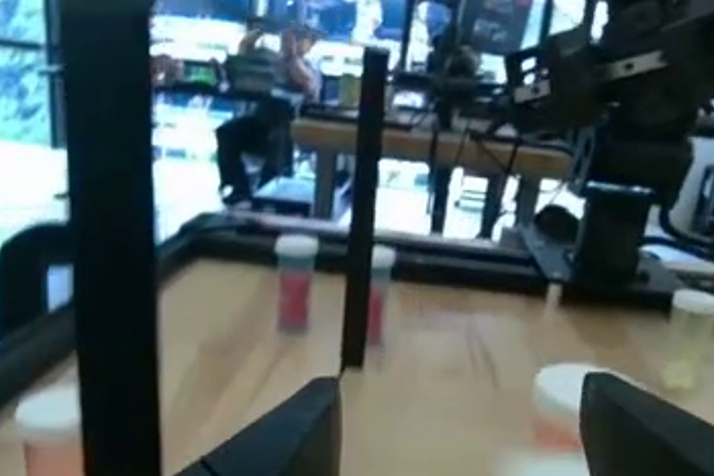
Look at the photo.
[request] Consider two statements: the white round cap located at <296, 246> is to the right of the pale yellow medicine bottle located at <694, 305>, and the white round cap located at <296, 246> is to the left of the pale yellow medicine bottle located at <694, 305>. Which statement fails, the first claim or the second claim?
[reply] The first claim.
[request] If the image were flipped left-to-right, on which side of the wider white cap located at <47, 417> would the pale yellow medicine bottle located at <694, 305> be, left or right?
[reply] Left.
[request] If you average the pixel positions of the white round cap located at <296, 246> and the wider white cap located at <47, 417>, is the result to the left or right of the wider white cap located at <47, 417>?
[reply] Right.
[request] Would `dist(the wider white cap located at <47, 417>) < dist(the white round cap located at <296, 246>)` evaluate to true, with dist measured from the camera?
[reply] Yes.
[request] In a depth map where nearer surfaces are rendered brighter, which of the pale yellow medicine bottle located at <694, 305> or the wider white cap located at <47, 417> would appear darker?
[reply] The pale yellow medicine bottle.
